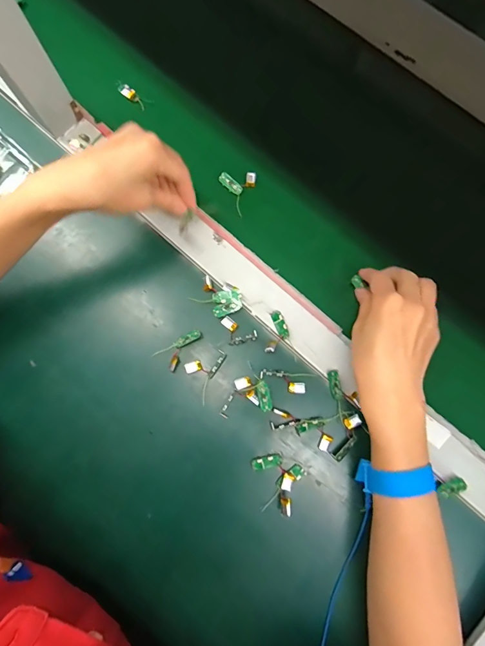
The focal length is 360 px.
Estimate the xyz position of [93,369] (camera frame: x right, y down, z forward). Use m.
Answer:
(-0.146, 0.045, 0.359)

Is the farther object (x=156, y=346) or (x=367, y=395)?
(x=156, y=346)

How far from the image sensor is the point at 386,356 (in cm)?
29.7

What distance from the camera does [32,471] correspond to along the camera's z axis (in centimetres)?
33.5

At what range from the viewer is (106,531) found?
326 mm

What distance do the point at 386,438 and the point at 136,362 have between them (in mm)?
235

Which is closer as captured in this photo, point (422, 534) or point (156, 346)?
point (422, 534)

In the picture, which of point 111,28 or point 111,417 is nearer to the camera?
point 111,417

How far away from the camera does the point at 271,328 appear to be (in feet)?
1.201

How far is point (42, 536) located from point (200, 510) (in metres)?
0.138

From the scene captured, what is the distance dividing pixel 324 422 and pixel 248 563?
142 mm

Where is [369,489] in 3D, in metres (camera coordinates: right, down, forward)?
(0.106, 0.139, 0.304)

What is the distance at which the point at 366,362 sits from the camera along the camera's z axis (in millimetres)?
304

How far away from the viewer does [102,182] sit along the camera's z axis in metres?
0.281

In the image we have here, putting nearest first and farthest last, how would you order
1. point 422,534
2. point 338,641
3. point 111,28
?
point 422,534
point 338,641
point 111,28

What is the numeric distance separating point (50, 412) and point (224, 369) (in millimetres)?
171

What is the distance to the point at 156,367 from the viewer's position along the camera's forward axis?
0.358 metres

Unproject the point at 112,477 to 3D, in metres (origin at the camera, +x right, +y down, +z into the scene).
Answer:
(-0.120, 0.143, 0.338)

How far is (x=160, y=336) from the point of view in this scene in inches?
14.35

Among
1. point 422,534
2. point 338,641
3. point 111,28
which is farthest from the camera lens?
point 111,28

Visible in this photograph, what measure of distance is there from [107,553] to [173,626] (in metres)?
0.081

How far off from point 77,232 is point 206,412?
0.234m

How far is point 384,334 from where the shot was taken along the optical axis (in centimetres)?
29.9
